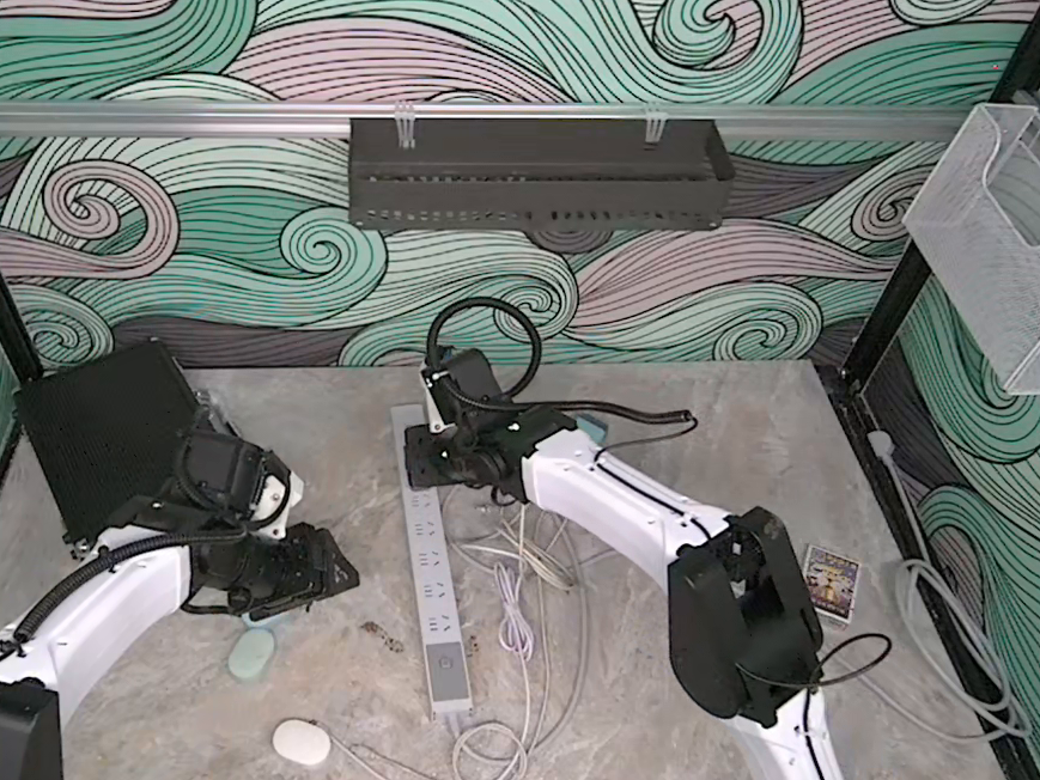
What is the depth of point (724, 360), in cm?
126.5
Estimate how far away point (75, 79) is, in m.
0.96
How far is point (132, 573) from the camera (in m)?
0.58
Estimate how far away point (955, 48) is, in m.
0.93
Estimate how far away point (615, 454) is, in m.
0.70
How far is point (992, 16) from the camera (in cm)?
89.3
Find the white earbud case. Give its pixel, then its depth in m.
(302, 741), 0.876 m
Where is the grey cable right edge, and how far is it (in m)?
(958, 671), 0.961 m
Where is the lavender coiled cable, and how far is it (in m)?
(515, 629), 0.955 m
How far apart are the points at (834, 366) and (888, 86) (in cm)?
42.3
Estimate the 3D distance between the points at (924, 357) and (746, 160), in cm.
36.0
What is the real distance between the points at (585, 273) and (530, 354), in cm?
33.8
